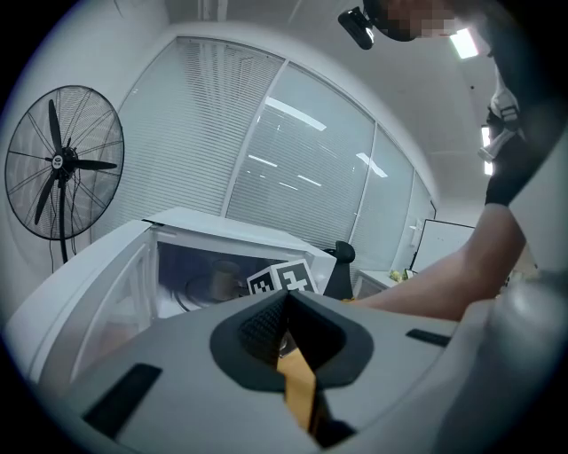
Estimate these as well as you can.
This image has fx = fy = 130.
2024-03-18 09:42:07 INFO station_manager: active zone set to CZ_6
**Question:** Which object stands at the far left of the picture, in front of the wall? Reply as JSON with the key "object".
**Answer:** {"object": "fan"}

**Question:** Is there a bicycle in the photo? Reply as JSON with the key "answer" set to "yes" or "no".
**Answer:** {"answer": "no"}

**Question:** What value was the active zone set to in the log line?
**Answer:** The active zone was set to CZ_6.

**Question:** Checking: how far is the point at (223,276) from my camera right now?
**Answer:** 313 mm

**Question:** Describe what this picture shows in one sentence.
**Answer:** A fisheye view from a gripper shows its dark jaws in front of a white box-like appliance with its front open, with a black fan, windows with blinds and a person's arm in a bright room.

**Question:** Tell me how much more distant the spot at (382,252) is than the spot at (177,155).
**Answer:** 795 mm

